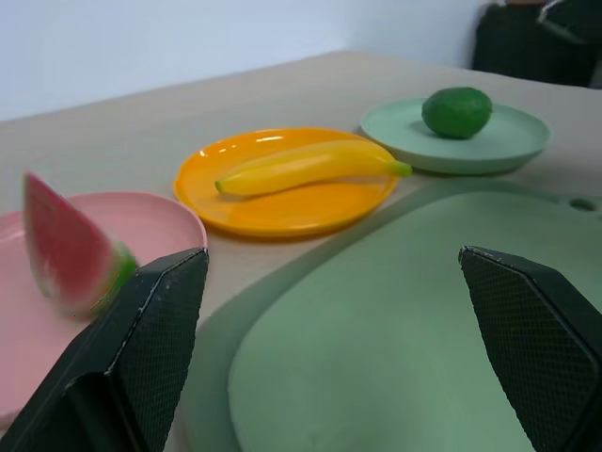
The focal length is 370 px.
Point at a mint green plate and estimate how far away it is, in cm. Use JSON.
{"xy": [513, 137], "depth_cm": 40.5}
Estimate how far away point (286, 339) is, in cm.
19.9
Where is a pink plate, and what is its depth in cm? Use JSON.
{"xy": [155, 226], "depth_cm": 28.5}
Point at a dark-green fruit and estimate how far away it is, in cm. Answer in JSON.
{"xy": [456, 113], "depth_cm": 37.7}
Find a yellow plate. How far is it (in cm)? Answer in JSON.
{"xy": [321, 207], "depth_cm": 30.5}
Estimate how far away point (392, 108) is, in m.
0.483
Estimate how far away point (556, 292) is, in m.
0.069
